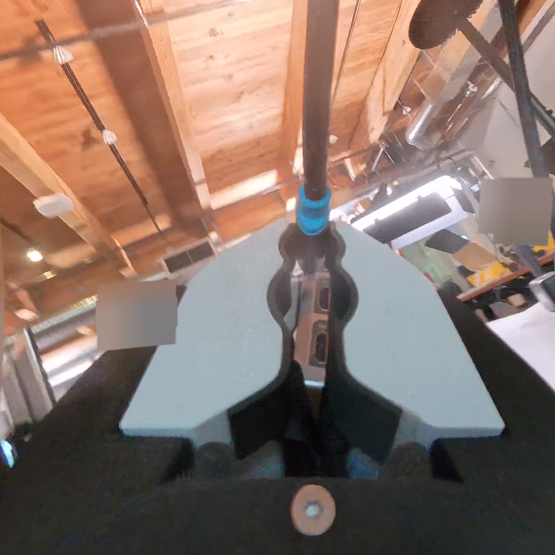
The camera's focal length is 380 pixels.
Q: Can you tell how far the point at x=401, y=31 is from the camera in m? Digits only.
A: 3.66
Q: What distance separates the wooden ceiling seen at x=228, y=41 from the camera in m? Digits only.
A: 3.08
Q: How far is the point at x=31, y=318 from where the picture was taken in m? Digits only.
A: 5.27
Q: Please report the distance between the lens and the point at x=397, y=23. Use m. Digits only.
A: 3.66
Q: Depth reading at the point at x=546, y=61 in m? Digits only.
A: 4.11
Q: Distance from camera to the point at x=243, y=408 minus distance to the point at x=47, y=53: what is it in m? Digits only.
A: -2.54
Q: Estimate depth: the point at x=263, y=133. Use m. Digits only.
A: 4.47
